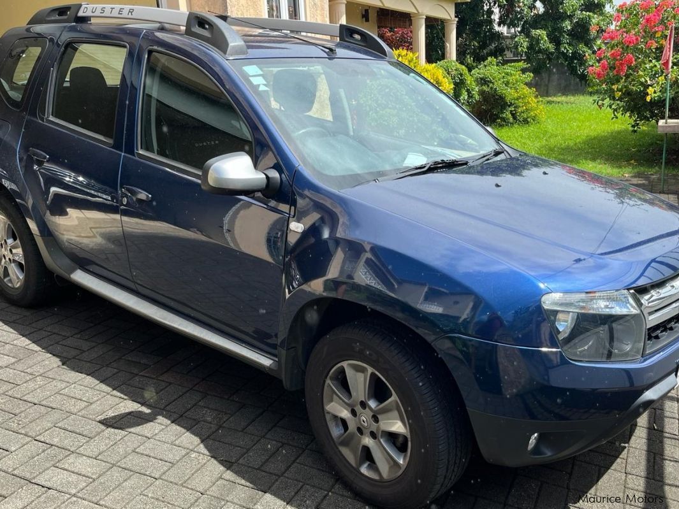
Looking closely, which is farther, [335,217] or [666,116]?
[666,116]

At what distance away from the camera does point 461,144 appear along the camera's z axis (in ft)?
12.2

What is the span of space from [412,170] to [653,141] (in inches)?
386

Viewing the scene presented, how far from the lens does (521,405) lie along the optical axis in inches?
92.7

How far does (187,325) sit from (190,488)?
84 centimetres

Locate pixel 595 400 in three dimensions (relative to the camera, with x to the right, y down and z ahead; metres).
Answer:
(0.89, 0.51, 2.37)

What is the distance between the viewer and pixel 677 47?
10.4 metres

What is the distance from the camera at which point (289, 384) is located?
308cm

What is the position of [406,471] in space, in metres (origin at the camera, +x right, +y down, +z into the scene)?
(0.26, 0.85, 2.65)

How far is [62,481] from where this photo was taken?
2991mm

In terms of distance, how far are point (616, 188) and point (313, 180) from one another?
1.60 meters

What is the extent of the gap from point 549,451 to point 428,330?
63 cm

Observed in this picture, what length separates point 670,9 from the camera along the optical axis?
32.4ft

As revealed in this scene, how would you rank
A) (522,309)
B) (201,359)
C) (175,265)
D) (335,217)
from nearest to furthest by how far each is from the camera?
(522,309) → (335,217) → (175,265) → (201,359)

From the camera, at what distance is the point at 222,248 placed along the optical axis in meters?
3.16

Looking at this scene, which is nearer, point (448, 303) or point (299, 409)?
point (448, 303)

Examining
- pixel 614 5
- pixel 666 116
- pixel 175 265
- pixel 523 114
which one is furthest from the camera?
pixel 614 5

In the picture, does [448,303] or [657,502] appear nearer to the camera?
[448,303]

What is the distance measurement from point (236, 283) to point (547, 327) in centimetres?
147

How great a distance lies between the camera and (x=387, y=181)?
9.94 ft

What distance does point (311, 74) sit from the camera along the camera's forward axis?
3.48 m

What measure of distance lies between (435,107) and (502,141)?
1.54 feet

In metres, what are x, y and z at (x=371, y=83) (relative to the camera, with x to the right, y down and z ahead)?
(0.18, -0.95, 3.76)
